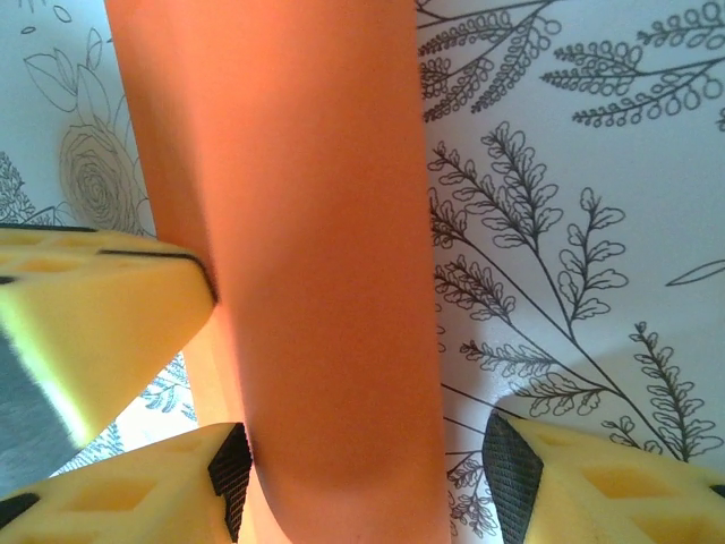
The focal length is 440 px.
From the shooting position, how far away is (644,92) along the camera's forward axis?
0.063 m

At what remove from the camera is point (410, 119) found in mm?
73

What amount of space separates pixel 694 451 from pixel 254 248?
83 millimetres

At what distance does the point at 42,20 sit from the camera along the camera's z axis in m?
0.124

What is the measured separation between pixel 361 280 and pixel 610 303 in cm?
4.2

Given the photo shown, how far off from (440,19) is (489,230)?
0.121ft

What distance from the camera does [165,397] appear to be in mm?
152

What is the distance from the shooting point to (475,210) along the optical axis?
0.081 m

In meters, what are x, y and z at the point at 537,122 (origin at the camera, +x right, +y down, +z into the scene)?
(0.028, -0.024, 0.071)

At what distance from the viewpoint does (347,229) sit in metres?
0.072

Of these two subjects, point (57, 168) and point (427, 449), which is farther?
point (57, 168)

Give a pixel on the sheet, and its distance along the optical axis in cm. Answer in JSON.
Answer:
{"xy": [317, 249], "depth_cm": 7.3}

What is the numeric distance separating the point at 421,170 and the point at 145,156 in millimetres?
81

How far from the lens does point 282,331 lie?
7.9 centimetres

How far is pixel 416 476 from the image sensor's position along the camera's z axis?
0.088m

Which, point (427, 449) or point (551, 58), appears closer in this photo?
point (551, 58)

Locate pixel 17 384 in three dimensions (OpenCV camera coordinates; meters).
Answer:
(-0.061, 0.020, 0.076)

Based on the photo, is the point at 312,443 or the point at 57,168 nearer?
the point at 312,443
